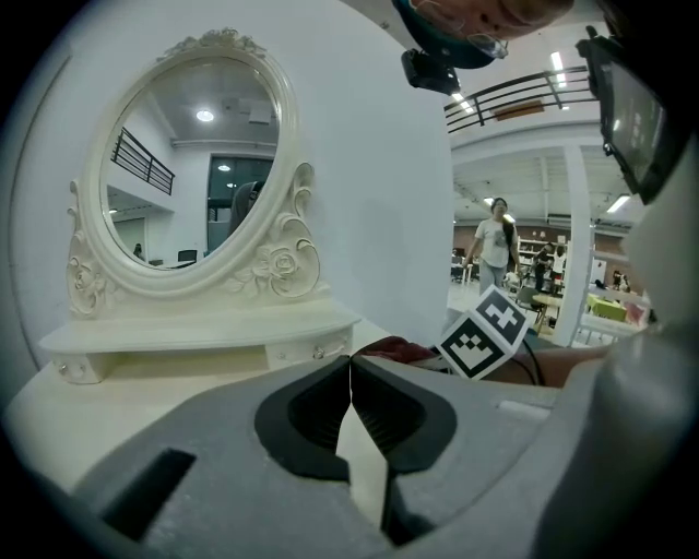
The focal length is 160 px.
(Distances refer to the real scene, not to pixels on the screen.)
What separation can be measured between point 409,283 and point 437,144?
26.45 inches

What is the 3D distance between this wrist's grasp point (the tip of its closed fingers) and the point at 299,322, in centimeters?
20.9

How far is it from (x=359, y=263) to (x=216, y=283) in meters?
0.358

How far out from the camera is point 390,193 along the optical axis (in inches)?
19.22

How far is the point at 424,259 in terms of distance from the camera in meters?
0.627

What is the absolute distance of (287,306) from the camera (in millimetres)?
362

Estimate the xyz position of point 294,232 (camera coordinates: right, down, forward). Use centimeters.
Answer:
(-12.0, -9.6, 34.4)

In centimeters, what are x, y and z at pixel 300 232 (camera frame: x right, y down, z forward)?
(-10.7, -9.7, 35.1)

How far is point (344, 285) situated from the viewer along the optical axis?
0.463m

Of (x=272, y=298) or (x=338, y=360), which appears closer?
(x=338, y=360)

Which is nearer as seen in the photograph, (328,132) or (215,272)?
(215,272)

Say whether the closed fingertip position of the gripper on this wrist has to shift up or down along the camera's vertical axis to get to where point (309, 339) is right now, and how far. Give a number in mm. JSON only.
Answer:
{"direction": "down", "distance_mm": 56}

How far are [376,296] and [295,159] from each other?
43.6cm

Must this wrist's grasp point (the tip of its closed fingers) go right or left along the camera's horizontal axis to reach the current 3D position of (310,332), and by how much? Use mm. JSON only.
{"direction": "left", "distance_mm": 72}

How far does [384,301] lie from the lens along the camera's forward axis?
547mm

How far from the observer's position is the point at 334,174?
38.1cm

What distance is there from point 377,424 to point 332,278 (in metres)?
0.381

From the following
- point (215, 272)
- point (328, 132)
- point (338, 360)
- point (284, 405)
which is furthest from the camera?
point (328, 132)

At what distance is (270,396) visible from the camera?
5.7cm

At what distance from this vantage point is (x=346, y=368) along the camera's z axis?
0.095 metres

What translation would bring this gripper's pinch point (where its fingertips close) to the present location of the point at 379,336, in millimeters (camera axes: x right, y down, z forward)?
(71, 106, 302)

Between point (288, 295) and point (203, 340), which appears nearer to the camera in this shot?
point (203, 340)

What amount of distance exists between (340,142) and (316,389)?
0.507 meters

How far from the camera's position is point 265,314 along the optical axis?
1.021 ft

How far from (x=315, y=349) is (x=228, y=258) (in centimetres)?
24.1

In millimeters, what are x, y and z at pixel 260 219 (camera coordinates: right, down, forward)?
(-177, -112, 298)

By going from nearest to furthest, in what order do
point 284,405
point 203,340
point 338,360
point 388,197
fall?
point 284,405 → point 338,360 → point 203,340 → point 388,197
